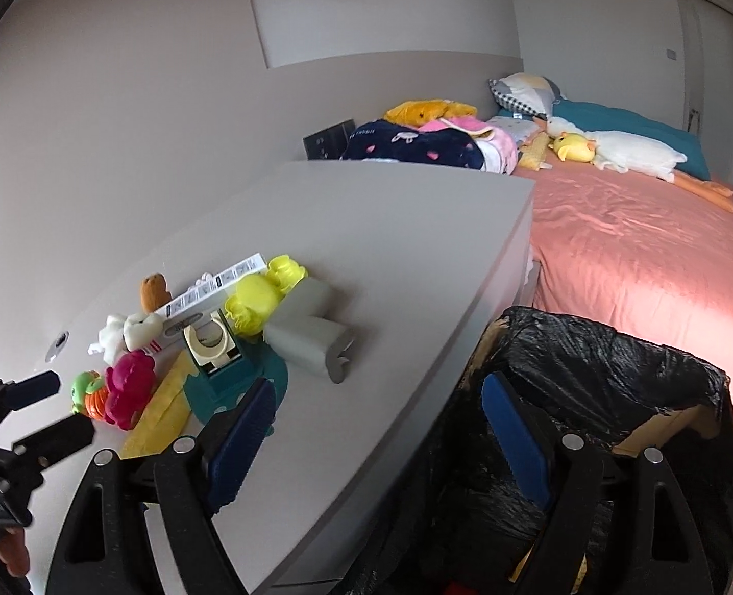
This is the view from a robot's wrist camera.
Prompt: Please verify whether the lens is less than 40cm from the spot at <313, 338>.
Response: Yes

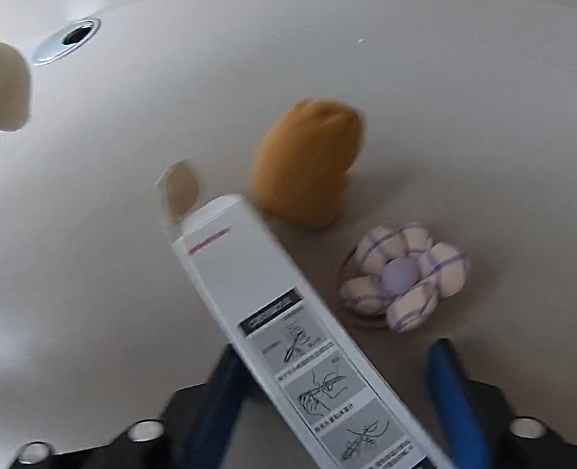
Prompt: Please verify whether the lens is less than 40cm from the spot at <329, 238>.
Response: Yes

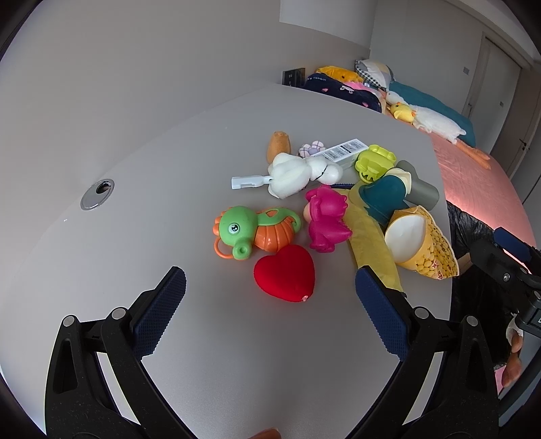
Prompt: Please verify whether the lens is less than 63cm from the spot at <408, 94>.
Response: No

